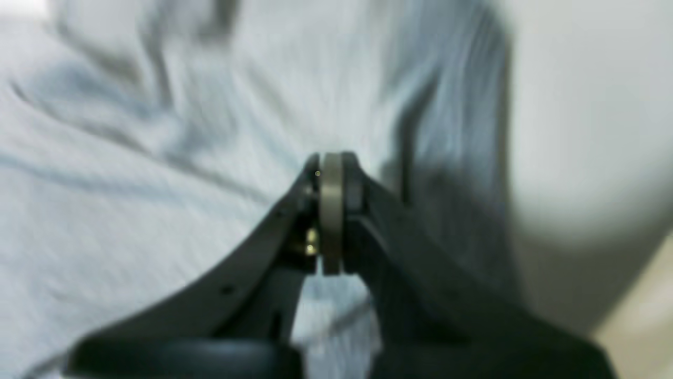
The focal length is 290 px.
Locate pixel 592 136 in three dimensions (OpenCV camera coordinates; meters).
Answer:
(0.118, -0.025, 0.132)

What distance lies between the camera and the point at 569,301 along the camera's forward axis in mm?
131

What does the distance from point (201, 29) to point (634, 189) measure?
0.820 ft

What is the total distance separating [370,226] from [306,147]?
9.2 centimetres

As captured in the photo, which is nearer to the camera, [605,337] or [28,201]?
[605,337]

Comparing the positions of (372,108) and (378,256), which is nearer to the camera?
(378,256)

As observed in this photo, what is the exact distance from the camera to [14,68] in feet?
0.736

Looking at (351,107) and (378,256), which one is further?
(351,107)

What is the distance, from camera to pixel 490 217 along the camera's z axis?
140 millimetres

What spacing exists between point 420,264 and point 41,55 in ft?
1.031

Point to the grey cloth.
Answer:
(131, 199)

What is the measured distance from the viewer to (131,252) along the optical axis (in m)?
0.187

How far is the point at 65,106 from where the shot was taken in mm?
208

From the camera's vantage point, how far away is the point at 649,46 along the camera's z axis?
0.128m

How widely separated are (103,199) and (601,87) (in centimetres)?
29.3

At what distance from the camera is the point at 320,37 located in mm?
165

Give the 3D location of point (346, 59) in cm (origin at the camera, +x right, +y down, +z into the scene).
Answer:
(0.5, -7.3, 16.1)

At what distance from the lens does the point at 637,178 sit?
127mm
